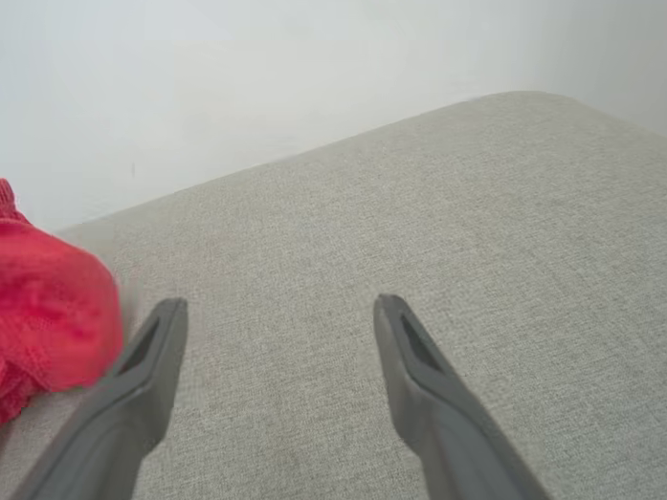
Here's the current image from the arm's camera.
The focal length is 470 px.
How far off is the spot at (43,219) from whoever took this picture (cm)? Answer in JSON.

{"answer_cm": 60.9}

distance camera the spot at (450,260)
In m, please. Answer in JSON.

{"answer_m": 0.275}

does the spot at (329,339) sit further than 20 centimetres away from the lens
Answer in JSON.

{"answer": true}

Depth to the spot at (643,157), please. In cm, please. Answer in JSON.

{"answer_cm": 33.9}

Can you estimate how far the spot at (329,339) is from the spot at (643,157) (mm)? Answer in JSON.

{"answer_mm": 260}

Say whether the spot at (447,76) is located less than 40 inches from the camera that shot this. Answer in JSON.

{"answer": true}

